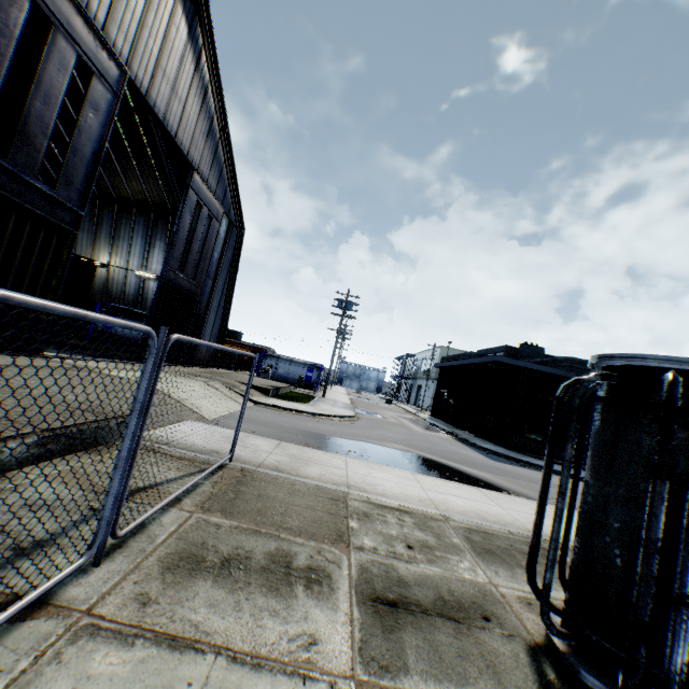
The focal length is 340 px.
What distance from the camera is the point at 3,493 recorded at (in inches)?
153

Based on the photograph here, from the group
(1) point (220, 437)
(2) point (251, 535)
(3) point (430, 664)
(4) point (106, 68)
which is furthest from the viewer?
(4) point (106, 68)

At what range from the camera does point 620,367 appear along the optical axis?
11.1 feet

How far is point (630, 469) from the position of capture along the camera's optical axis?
10.2 feet

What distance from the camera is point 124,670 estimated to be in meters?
2.21

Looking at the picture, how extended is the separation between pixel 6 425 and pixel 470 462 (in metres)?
14.9

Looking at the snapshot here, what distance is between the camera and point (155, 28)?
13461 mm

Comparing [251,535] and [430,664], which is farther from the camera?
[251,535]

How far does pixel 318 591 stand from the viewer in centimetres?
345

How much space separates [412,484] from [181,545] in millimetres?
5828

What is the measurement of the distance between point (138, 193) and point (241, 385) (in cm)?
1769

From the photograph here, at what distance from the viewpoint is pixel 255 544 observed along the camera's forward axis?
13.3 ft

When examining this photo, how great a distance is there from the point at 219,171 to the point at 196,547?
22.5 m

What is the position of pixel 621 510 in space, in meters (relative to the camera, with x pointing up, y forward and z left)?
(-1.49, 3.09, -2.48)

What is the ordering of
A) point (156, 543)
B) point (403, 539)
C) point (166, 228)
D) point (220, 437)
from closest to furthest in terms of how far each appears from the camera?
point (156, 543), point (403, 539), point (220, 437), point (166, 228)

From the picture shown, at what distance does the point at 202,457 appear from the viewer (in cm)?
674

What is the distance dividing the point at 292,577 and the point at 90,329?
26.9m

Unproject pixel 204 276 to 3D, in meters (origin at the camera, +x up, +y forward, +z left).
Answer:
(4.36, 21.97, 8.96)

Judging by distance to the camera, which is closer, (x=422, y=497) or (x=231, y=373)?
(x=422, y=497)

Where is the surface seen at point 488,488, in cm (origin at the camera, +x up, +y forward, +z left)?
(-447, 1072, -447)

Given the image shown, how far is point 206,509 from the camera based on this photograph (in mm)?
4617

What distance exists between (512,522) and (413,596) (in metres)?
4.49

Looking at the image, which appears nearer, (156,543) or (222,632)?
(222,632)
